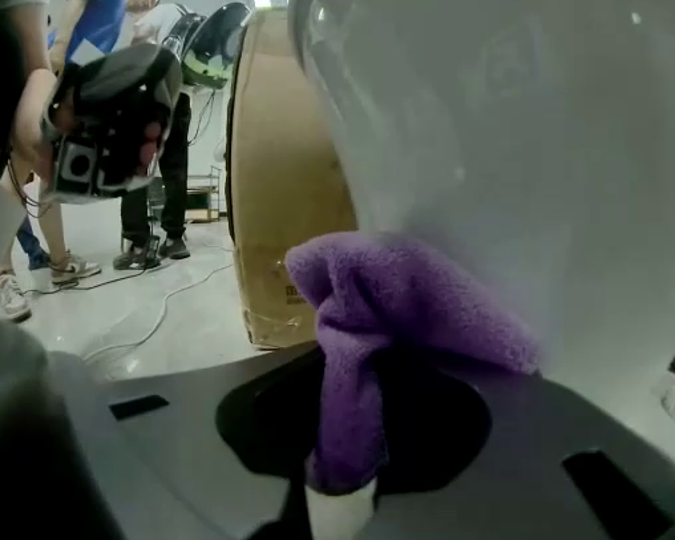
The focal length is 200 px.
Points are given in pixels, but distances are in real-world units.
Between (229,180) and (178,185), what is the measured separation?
964mm

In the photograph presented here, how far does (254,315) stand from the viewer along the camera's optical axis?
36.0 cm

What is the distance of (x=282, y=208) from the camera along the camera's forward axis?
30.6 centimetres

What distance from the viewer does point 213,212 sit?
2705 millimetres

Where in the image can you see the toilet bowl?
(524, 133)

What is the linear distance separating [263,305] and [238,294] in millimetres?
323

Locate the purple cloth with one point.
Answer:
(391,306)

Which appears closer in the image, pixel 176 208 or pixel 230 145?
pixel 230 145

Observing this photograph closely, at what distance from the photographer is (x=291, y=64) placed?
0.742 ft

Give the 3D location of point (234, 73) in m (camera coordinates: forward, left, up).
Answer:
(0.228, 0.182, 0.320)

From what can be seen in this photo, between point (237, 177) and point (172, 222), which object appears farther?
point (172, 222)

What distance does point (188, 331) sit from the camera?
423mm

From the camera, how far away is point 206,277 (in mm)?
749

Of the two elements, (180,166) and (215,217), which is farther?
(215,217)

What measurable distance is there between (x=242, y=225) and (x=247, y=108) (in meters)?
0.190

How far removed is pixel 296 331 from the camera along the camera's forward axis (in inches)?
14.65

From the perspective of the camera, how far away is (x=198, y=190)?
2590 millimetres

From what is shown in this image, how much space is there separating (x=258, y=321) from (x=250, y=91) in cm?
39.6

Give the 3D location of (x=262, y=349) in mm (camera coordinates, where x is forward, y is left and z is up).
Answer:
(390, 151, -161)
